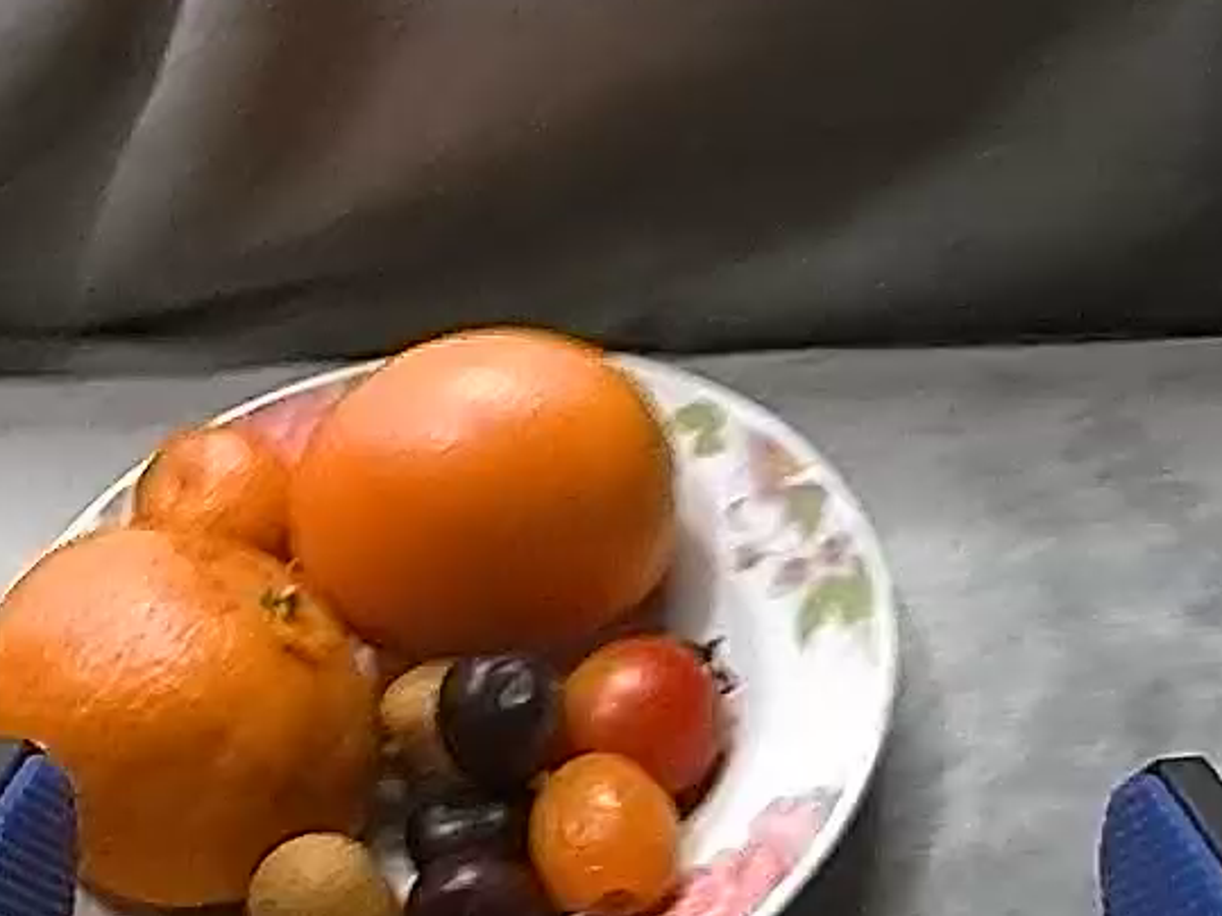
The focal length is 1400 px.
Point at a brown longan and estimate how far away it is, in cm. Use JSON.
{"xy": [323, 910], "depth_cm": 20.4}
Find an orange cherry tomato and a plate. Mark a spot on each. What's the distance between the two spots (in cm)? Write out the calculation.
Orange cherry tomato: pixel (601, 837), depth ≈ 21.2 cm
Plate: pixel (828, 747), depth ≈ 22.8 cm
Gap across the image ≈ 4.0 cm
Depth gap = 22.8 − 21.2 = 1.6 cm
Straight-line distance = √(gap across the image² + depth gap²) = √(4.0² + 1.6²) = 4.3 cm
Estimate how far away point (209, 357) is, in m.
0.388
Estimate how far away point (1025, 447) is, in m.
0.316
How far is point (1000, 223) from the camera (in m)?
0.334
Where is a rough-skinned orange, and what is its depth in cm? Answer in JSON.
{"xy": [168, 713], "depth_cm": 20.7}
